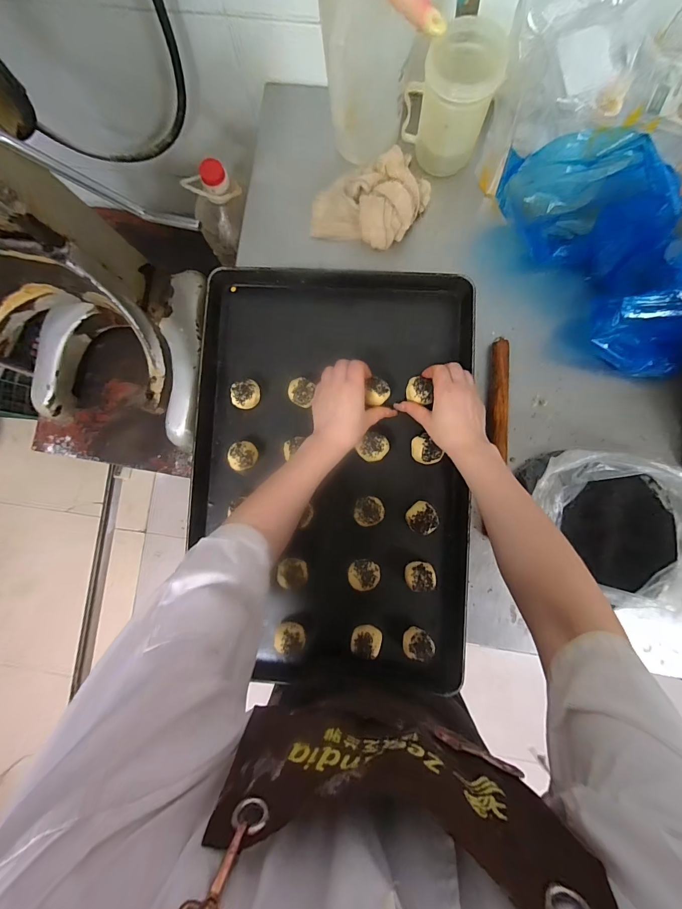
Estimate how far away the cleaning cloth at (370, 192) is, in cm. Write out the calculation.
Endpoints: (313, 237), (413, 173)
Physical span ~ 18.4 cm
Span in the image = sqrt((413 - 313)**2 + (237 - 173)**2) = 119 px
Focal length ~ 360 px
Depth = focal length * physical span / span in the image = 360 * 18.4 / 119 = 55.7 cm
